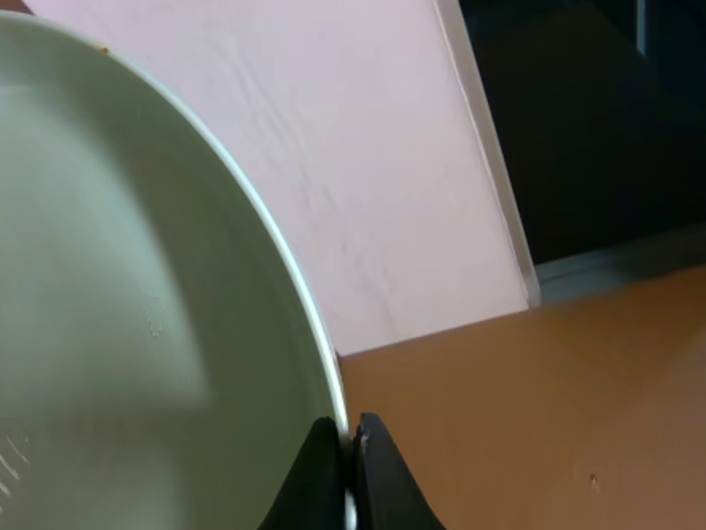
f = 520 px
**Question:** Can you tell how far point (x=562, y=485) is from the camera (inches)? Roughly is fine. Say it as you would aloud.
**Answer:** Twenty-eight inches.

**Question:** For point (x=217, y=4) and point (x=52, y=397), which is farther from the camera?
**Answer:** Point (x=217, y=4).

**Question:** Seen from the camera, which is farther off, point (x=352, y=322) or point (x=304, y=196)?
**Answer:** Point (x=352, y=322).

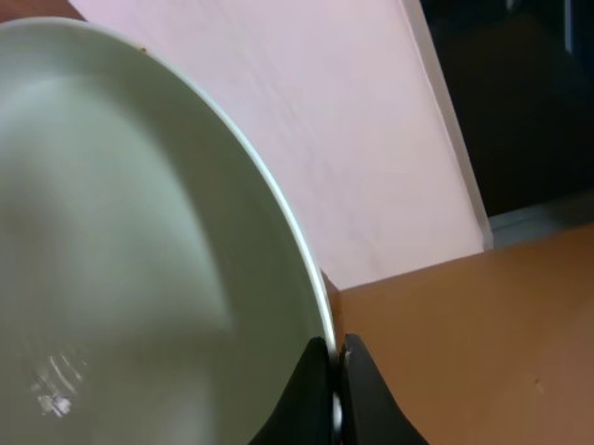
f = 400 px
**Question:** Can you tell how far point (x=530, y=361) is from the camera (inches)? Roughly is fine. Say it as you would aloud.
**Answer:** Twenty-seven inches.

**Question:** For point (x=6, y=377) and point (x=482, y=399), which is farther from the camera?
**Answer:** Point (x=482, y=399).

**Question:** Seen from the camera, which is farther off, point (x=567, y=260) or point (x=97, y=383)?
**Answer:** Point (x=567, y=260).

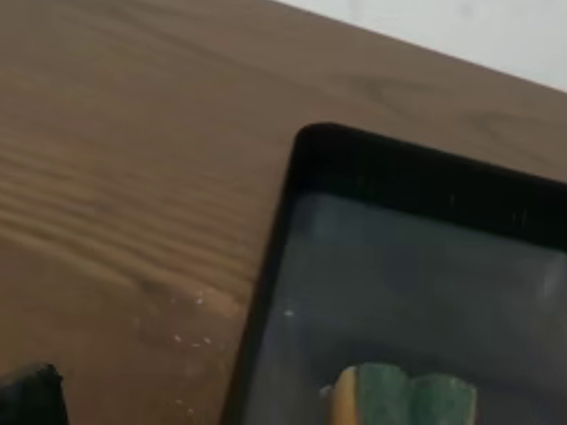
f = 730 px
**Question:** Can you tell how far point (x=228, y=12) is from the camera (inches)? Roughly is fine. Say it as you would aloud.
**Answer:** Twenty-two inches.

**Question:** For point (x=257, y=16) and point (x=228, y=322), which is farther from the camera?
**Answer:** Point (x=257, y=16).

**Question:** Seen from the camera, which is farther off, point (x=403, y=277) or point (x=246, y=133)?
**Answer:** Point (x=246, y=133).

